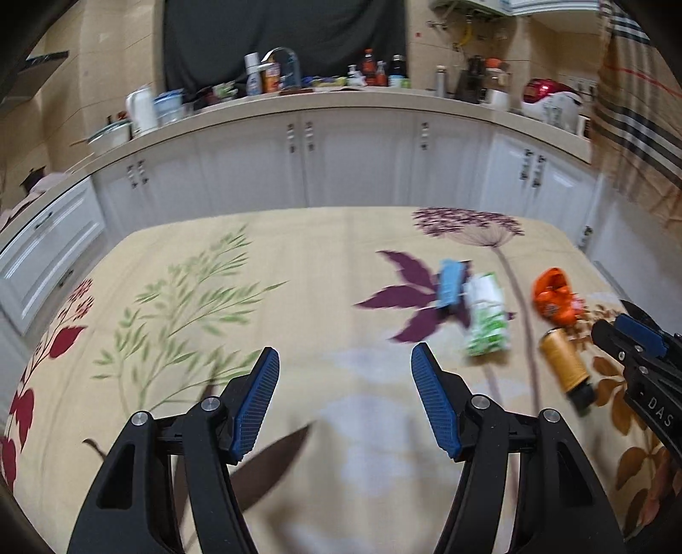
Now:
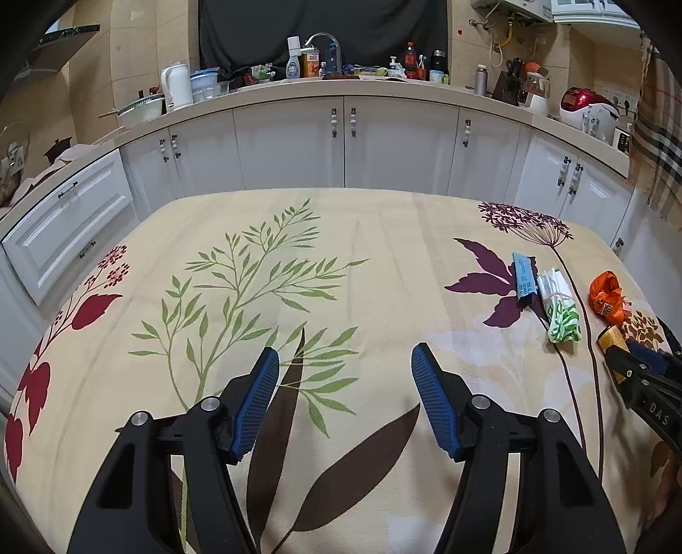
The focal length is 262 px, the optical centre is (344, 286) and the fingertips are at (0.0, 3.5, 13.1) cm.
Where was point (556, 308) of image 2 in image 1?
[478, 318]
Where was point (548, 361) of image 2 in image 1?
[471, 375]
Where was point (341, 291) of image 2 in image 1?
[256, 315]
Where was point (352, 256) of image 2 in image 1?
[271, 280]
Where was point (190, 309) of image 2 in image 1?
[137, 337]
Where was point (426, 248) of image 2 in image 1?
[347, 264]
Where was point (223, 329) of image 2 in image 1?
[159, 354]
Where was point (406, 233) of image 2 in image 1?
[329, 251]
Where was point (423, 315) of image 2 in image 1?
[328, 334]
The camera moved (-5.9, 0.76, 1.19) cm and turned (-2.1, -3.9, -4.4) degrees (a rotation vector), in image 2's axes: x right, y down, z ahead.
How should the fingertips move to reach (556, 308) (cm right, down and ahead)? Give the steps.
Same point in image 1: (478, 318)
Lens distortion: too large to triangulate
Depth ~ 15.8 cm
Right of the camera ~ 16.9 cm
Down from the camera ~ 1.8 cm
Offset = (right, down, depth) - fingertips = (16.9, 1.8, 15.8) - (0.0, 3.5, 13.1) = (16.9, -1.7, 2.7) cm
Between the fingers? no
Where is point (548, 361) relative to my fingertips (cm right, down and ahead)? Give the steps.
Same point in image 1: (471, 375)
Lens distortion: too large to triangulate
Depth ~ 14.6 cm
Right of the camera ~ 15.3 cm
Down from the camera ~ 5.7 cm
Offset = (right, down, depth) - fingertips = (15.3, 5.7, 14.6) - (0.0, 3.5, 13.1) = (15.3, 2.2, 1.5) cm
Between the fingers? no
